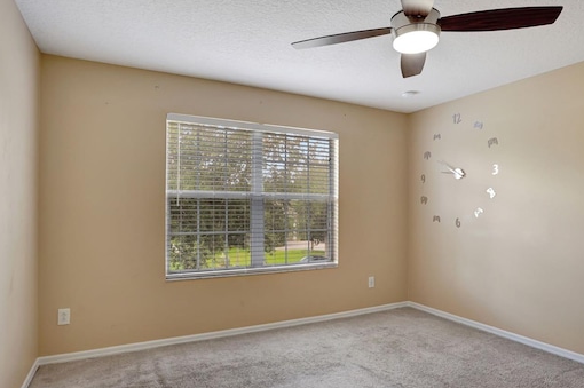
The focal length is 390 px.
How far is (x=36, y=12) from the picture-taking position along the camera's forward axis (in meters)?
2.44

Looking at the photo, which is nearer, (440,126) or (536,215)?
(536,215)

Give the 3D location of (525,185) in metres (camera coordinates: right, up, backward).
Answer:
(2.11, 0.07, -3.42)

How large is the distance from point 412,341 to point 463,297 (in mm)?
949

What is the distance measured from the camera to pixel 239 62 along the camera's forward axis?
10.4 ft

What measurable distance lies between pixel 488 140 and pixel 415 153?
1.01 meters

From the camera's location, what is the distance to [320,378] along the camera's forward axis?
8.85 feet

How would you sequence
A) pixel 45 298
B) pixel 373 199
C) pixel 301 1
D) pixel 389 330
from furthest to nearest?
pixel 373 199 > pixel 389 330 > pixel 45 298 > pixel 301 1

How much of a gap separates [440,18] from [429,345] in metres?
2.68

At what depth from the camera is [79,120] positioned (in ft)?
10.4

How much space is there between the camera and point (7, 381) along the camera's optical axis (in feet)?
7.18

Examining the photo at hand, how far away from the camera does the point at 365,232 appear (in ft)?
14.6

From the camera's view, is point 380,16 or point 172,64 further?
point 172,64

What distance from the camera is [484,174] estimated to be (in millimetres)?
3794

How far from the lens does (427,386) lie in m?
2.55

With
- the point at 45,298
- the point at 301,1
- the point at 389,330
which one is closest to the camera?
the point at 301,1

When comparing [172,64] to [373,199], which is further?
[373,199]

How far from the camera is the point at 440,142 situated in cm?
432

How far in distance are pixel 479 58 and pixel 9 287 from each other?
3.57 metres

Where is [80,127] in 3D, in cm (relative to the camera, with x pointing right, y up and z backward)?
(-169, 53, -316)

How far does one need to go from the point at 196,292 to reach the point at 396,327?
1.99m

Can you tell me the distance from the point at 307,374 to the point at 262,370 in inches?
13.3

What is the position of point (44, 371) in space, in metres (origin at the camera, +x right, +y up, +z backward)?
(-1.80, -1.29, -2.84)
